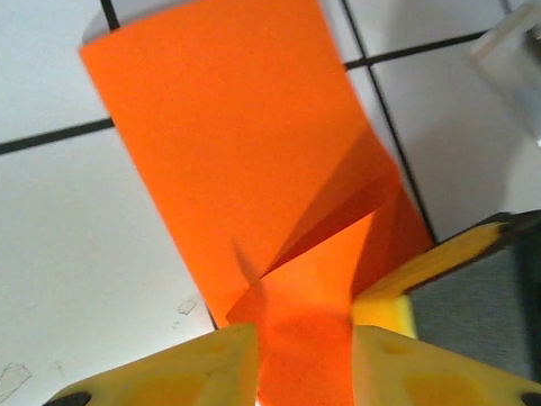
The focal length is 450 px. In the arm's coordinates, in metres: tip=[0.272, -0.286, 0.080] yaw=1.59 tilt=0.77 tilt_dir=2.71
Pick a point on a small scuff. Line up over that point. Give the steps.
Small scuff: at (15, 373)
Spot straight below the gripper: (225, 320)
Error right in the image ≈ -0.063 m
Error up in the image ≈ -0.014 m
Image right, in the arm's axes = (cos(yaw), sin(yaw)) = (cos(1.59), sin(1.59)) = (-0.019, 1.000)
Image up, in the arm's axes = (-sin(yaw), cos(yaw)) = (-1.000, -0.019)
Move = error right × image right + error up × image up = -0.063 × (-0.019, 1.000) + (-0.014) × (-1.000, -0.019) = (0.015, -0.063) m
New position = tip + move = (0.272, -0.286) + (0.015, -0.063) = (0.287, -0.349) m
Length of the move = √(0.015² + (-0.063)²) = 0.065 m
Already lined up (within 0.02 m)? 0.065 ≥ 0.02, so no
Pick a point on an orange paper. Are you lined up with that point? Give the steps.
Orange paper: at (270, 177)
Spot straight below the gripper: (225, 320)
Error right in the image ≈ 0.016 m
Error up in the image ≈ 0.054 m
Image right, in the arm's axes = (cos(yaw), sin(yaw)) = (cos(1.59), sin(1.59)) = (-0.019, 1.000)
Image up, in the arm's axes = (-sin(yaw), cos(yaw)) = (-1.000, -0.019)
Move = error right × image right + error up × image up = 0.016 × (-0.019, 1.000) + 0.054 × (-1.000, -0.019) = (-0.054, 0.015) m
New position = tip + move = (0.272, -0.286) + (-0.054, 0.015) = (0.218, -0.271) m
Length of the move = √((-0.054)² + 0.015²) = 0.056 m
Lined up (within 0.02 m)? 0.056 ≥ 0.02, so no
